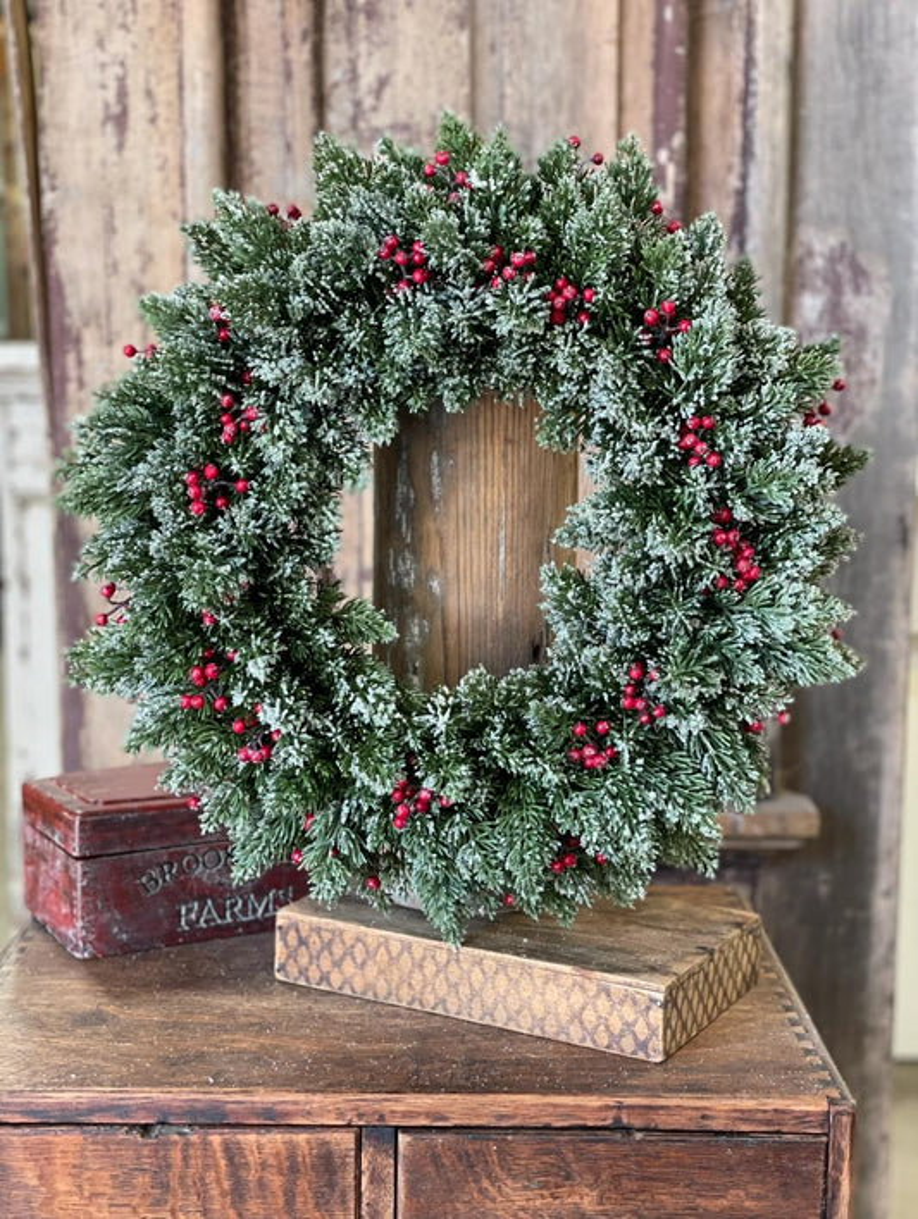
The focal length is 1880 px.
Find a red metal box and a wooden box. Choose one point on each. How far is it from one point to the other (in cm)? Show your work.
Red metal box: at (136, 868), depth ≈ 143.2 cm
Wooden box: at (541, 968), depth ≈ 129.4 cm
Difference in the image plane ≈ 30.7 cm
Depth difference = 143.2 - 129.4 = 13.8 cm
Distance = sqrt(difference in the image plane^2 + depth difference^2) = sqrt(30.7^2 + 13.8^2) = 33.7 cm
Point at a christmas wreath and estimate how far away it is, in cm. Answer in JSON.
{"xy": [615, 627], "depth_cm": 126.8}
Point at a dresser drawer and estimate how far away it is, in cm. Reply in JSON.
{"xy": [607, 1176], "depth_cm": 122.3}
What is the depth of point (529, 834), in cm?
125.9
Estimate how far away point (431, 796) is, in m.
1.28
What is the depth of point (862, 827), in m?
1.77
